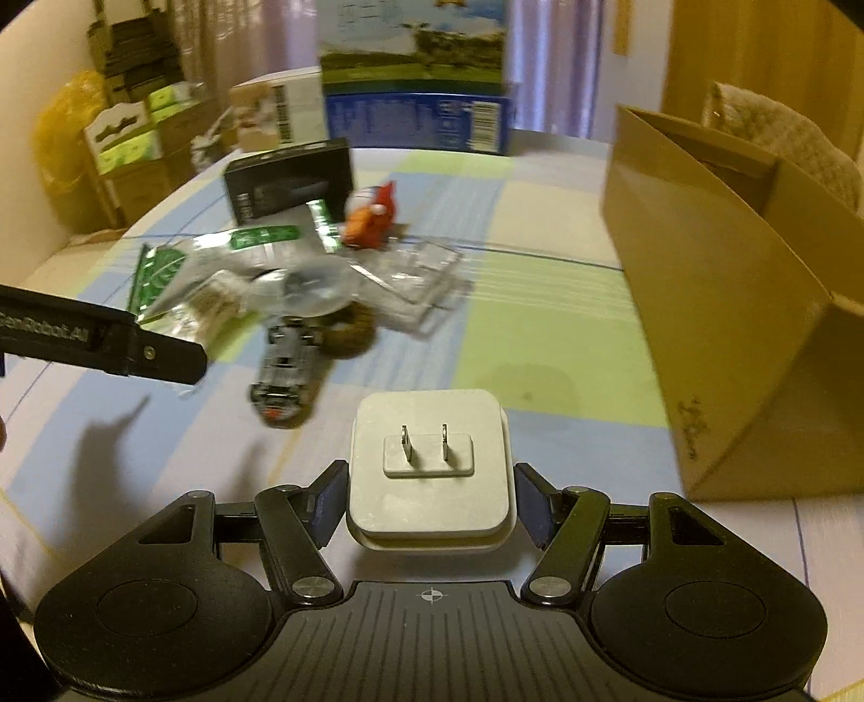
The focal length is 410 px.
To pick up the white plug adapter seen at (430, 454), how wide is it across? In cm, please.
Just about 5 centimetres.
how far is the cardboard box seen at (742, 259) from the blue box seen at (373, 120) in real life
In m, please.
roughly 0.55 metres
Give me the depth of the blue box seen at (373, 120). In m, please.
Close to 0.52 metres.
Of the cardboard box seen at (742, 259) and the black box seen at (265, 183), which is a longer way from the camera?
The black box is the more distant one.
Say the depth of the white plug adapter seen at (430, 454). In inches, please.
About 5 inches.
